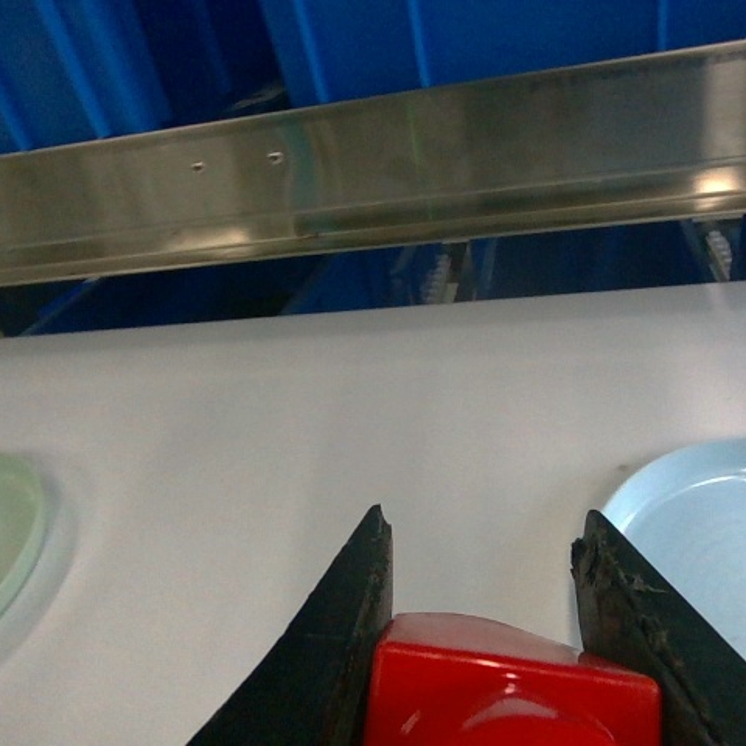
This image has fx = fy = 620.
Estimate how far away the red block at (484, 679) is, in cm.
7.1
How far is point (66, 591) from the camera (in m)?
0.375
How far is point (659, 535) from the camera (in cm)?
32.6
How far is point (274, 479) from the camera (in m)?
0.413
